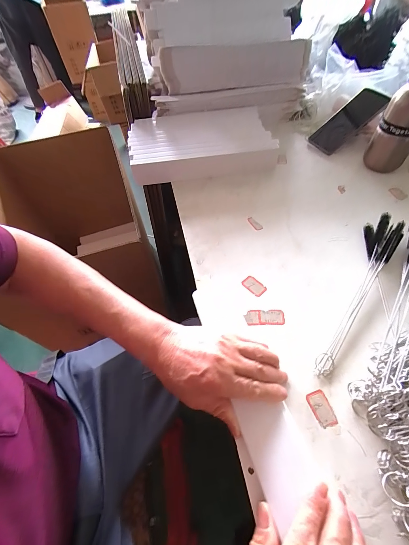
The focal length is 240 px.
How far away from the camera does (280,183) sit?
0.502 metres

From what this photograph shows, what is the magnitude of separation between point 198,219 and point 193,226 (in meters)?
0.022

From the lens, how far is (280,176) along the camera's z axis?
51.6 centimetres

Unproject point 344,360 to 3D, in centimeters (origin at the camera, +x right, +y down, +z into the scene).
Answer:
(17.6, 11.1, 30.6)

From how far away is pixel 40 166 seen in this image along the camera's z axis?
3.452ft

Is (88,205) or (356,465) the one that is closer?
(356,465)

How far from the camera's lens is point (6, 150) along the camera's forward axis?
102.8cm

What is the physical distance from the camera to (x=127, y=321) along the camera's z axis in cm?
29.1

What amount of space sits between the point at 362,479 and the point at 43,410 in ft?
1.093

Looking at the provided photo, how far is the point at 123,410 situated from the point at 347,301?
0.381 metres

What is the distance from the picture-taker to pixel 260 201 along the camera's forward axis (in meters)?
0.480

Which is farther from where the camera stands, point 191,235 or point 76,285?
point 191,235

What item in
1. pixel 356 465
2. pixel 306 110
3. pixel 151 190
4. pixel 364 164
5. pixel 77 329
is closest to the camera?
pixel 356 465

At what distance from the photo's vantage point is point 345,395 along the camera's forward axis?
0.937ft

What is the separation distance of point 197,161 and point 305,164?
9.51 inches

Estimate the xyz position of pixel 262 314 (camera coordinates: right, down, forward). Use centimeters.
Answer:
(8.4, 6.1, 35.0)

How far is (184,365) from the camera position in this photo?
0.264 m

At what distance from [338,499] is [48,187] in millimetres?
1358

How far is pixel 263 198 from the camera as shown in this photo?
48.4cm

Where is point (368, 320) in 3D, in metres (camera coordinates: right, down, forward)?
(0.224, 0.066, 0.330)

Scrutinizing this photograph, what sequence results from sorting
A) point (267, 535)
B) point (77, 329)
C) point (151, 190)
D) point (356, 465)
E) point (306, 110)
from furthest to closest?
point (151, 190), point (77, 329), point (306, 110), point (356, 465), point (267, 535)

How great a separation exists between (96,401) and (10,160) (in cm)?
118.7

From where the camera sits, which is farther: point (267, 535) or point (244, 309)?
point (244, 309)
